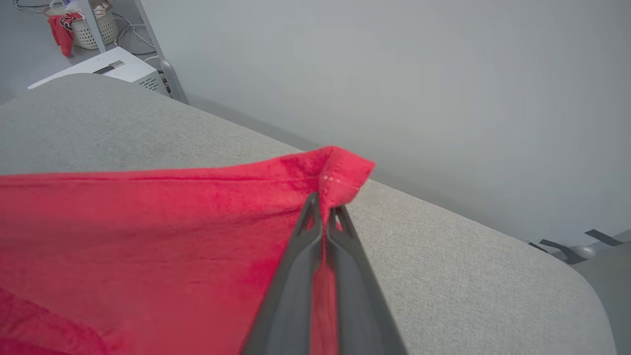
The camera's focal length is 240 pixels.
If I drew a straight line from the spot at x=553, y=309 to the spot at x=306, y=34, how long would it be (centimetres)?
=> About 56.2 centimetres, straight-line.
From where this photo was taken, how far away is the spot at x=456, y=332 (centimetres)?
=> Somewhere near 25.9 centimetres.
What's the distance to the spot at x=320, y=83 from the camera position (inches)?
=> About 20.1 inches from the camera.
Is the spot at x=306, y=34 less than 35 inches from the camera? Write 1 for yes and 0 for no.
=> 1
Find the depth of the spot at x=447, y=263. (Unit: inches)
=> 12.0 inches from the camera.
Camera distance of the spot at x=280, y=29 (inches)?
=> I'd say 18.4 inches.
